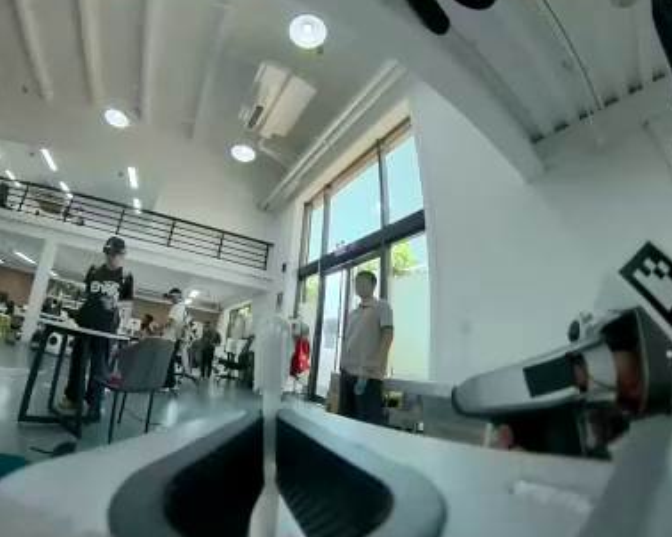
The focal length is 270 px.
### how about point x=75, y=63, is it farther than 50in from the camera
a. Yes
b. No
a

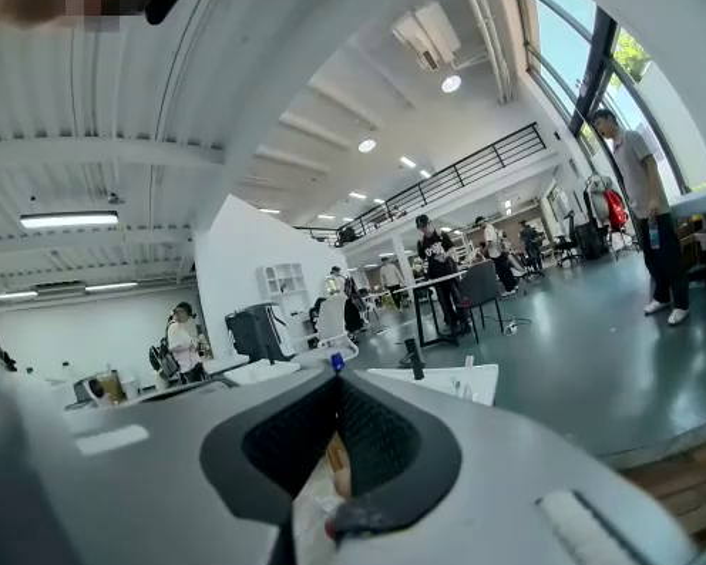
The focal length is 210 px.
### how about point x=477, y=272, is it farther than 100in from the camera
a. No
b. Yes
a

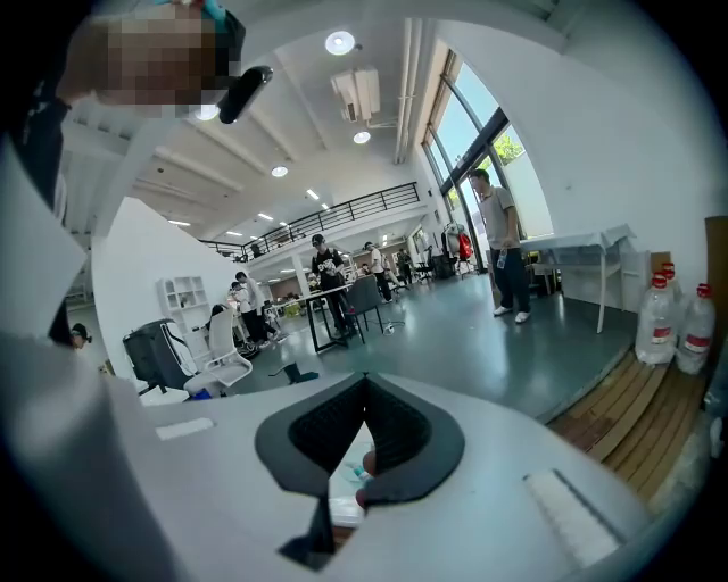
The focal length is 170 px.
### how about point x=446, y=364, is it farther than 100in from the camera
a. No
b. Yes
a

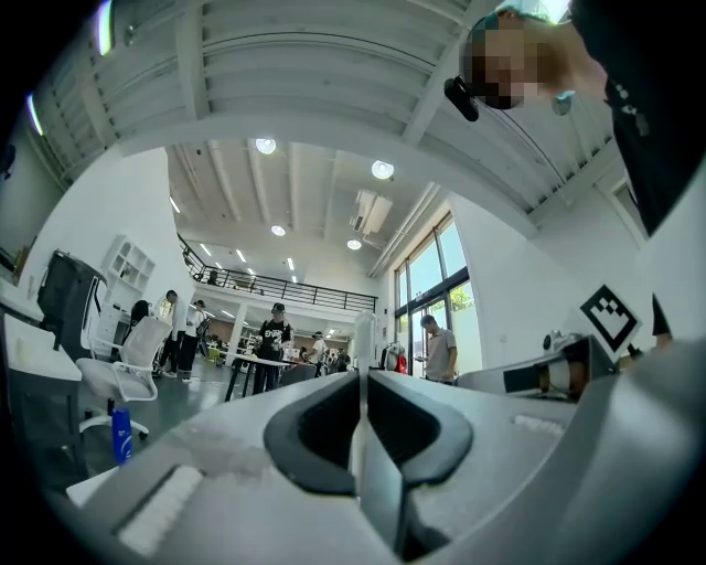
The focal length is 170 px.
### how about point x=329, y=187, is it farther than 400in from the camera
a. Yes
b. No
b

